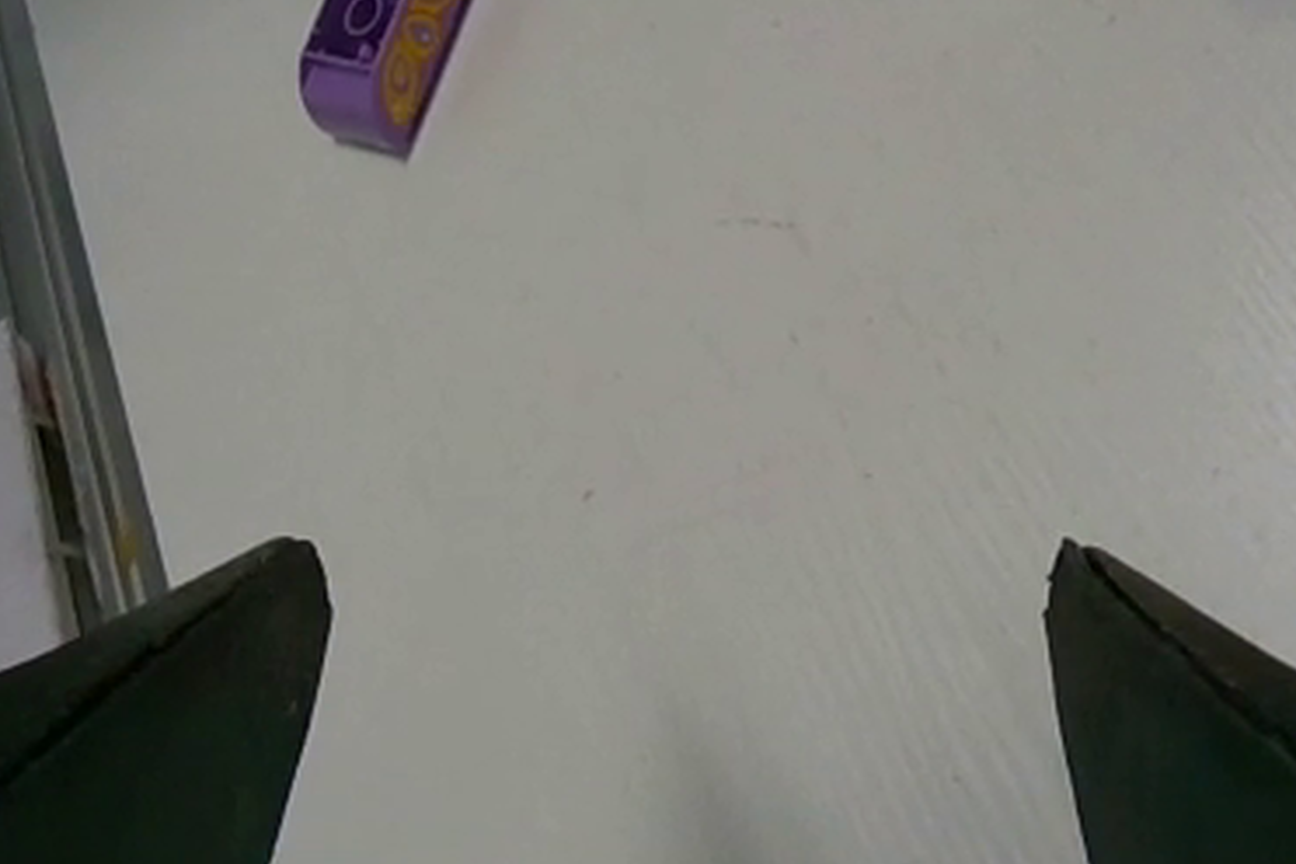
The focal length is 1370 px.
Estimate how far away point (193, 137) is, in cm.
43.5
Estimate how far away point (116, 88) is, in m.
0.461
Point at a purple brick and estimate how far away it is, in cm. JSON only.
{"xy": [398, 1], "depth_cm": 36.8}
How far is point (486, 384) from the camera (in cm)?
35.0
